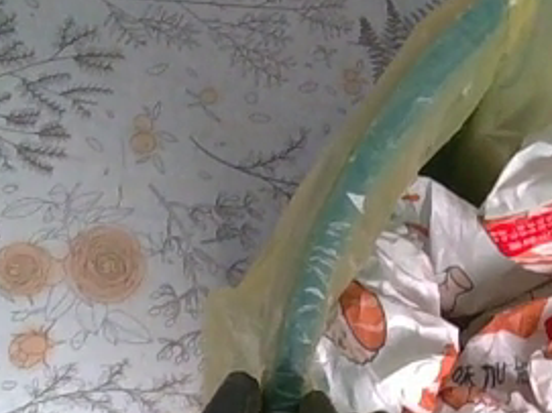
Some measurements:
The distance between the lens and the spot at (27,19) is 16.0 inches.
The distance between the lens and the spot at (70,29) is 16.2 inches.
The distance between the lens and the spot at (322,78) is 17.2 inches.
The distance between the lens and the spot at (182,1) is 16.7 inches.
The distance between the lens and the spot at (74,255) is 15.6 inches.
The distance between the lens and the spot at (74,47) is 16.1 inches.
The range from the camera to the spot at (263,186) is 16.6 inches.
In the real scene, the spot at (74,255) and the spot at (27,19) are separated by 4.7 inches, point to point.
